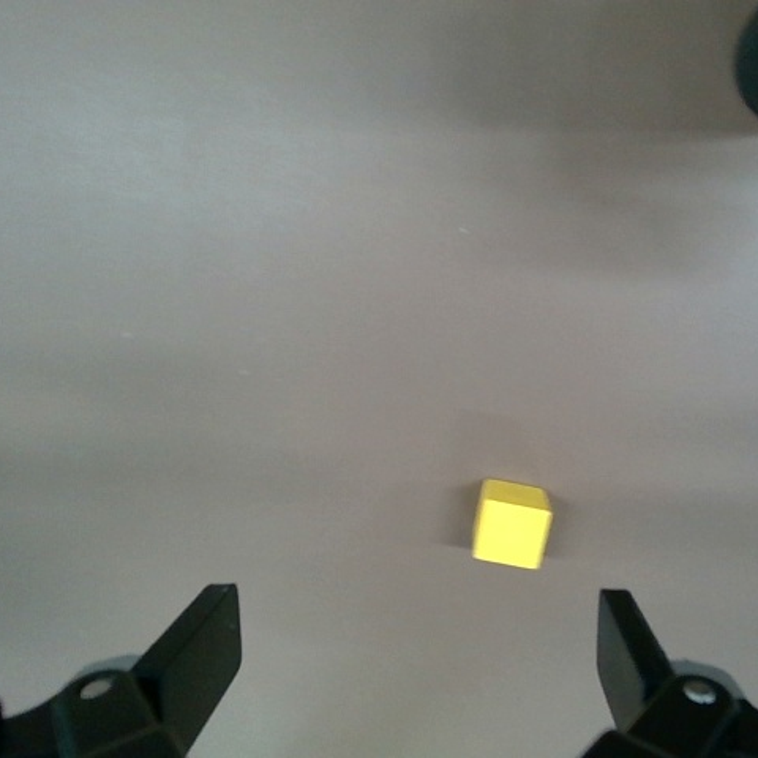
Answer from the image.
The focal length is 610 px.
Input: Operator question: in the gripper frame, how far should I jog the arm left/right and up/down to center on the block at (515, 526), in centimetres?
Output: 5.2 right / 8.5 down
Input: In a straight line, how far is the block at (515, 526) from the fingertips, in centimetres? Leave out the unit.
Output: 30.9
